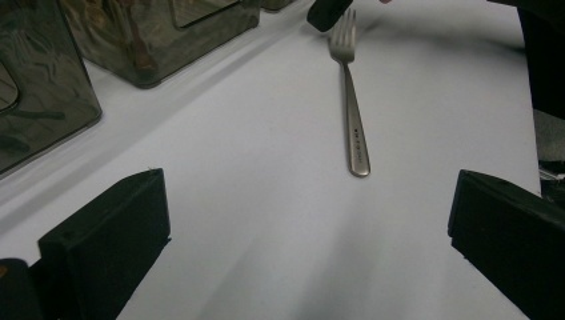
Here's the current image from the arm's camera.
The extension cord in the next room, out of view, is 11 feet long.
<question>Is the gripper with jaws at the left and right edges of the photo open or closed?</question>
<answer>The gripper is open.</answer>
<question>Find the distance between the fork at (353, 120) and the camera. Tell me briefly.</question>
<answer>Depth: 8.2 inches.</answer>
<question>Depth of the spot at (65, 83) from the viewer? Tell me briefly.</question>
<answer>Somewhere near 6.0 inches.</answer>
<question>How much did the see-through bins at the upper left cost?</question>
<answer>I can't tell from the photo what the bins cost.</answer>
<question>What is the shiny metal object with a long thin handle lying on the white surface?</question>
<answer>A fork.</answer>
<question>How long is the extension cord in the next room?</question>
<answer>The extension cord is 11 feet long.</answer>
